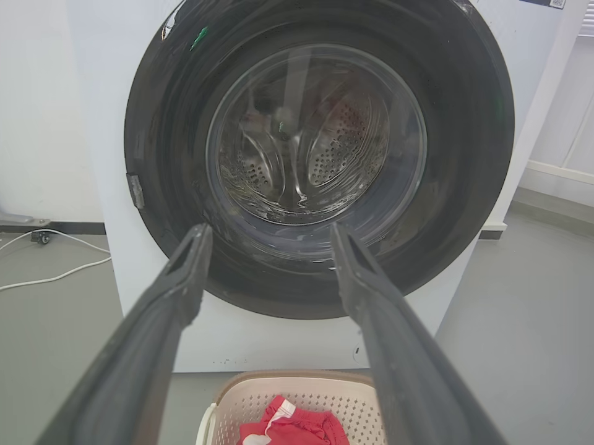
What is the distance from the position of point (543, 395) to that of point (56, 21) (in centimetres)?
152.7

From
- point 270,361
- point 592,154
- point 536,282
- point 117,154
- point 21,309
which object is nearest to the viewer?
point 117,154

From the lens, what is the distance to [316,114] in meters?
0.44

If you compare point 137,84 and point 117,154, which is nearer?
point 137,84

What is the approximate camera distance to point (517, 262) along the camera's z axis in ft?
3.86

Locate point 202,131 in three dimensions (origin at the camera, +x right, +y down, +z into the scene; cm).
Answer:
(-12.6, -12.1, 39.1)

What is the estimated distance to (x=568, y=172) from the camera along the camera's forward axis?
1.53 m

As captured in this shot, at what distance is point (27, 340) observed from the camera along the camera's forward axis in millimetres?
672

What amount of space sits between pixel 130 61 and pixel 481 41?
399 millimetres

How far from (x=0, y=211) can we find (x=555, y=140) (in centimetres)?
244.1

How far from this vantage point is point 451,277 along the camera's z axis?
1.869 ft

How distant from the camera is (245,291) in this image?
47.6 centimetres

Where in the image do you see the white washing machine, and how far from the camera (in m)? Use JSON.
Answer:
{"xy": [268, 339], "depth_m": 0.590}

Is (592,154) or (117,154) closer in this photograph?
(117,154)

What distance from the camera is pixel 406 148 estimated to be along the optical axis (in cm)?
44.9

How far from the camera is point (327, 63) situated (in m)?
0.38

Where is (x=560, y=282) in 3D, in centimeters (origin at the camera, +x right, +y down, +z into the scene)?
(91.8, 21.0, 108.0)

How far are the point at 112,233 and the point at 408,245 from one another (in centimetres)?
44.6
